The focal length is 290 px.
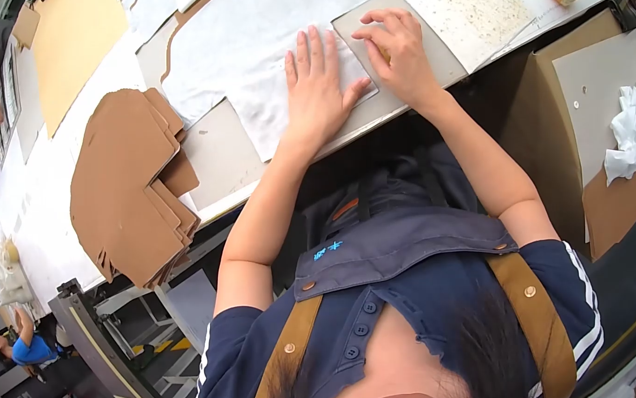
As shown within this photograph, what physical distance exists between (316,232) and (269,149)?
0.240 m

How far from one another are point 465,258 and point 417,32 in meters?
0.284

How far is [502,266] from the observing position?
0.221 metres

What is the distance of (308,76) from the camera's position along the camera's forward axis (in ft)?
1.242

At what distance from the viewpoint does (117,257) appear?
0.492 meters

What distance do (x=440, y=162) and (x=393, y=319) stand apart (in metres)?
0.348

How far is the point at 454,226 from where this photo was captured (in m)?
0.281

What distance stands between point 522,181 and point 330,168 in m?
0.416

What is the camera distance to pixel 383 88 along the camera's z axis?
1.244 ft

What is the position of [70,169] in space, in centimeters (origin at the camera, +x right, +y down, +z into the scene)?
(-66.5, -5.7, 55.3)

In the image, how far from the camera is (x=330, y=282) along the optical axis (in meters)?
0.274

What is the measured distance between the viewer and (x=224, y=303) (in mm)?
344

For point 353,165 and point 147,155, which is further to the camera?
point 353,165

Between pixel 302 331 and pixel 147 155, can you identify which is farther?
pixel 147 155

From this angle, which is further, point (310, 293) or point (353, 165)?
point (353, 165)

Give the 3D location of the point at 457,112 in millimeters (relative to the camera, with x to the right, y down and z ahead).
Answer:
(187, -109, 336)

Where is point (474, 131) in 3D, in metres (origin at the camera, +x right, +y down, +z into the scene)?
(0.211, -0.085, 0.333)

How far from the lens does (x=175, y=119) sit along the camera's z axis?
434mm

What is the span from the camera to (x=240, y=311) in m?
0.320

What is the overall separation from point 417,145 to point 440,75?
0.180 m

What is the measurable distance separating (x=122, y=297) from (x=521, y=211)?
1.035m

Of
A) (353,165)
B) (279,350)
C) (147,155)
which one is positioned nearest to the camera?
(279,350)

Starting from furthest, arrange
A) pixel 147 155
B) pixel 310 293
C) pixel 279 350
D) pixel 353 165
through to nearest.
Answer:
1. pixel 353 165
2. pixel 147 155
3. pixel 310 293
4. pixel 279 350
